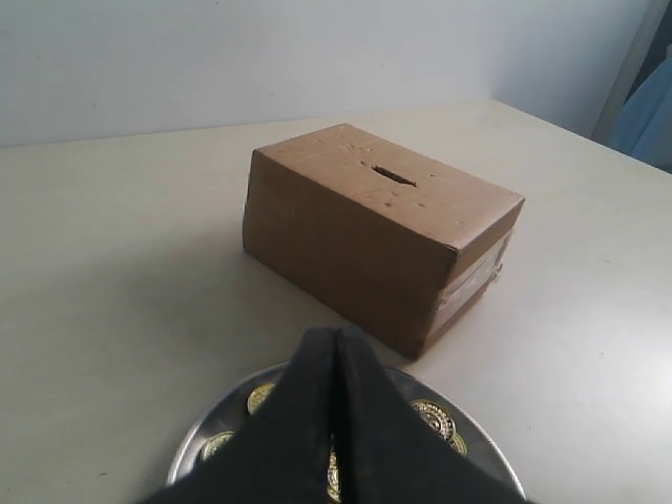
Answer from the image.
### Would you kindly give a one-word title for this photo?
Tabletop

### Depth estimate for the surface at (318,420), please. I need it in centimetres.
8 cm

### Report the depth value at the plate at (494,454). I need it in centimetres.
32 cm

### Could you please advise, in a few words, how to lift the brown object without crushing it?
Grip opposite sides gently.

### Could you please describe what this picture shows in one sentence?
A brown cardboard box with a slot in its top sits on a pale surface near a white wall, with a round metallic dish holding gold-coloured round pieces in front of it, partly hidden by a dark gripper.

